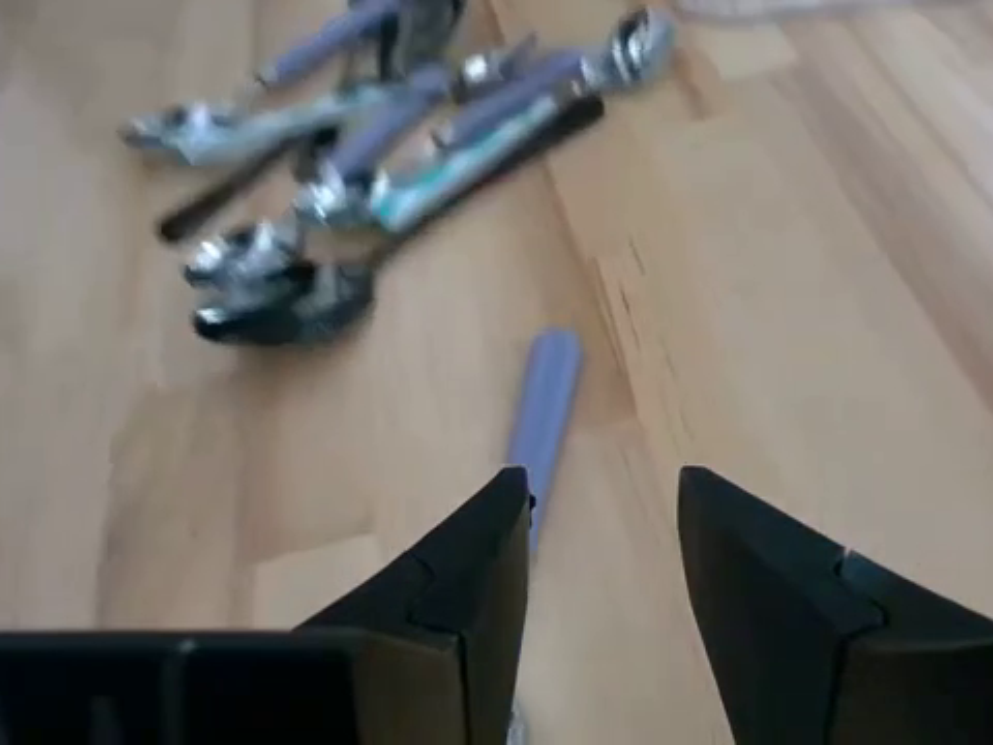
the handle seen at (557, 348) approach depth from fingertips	13.6 centimetres
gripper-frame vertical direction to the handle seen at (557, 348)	down
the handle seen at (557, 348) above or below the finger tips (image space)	above
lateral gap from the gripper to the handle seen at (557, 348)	left by 0.8 centimetres
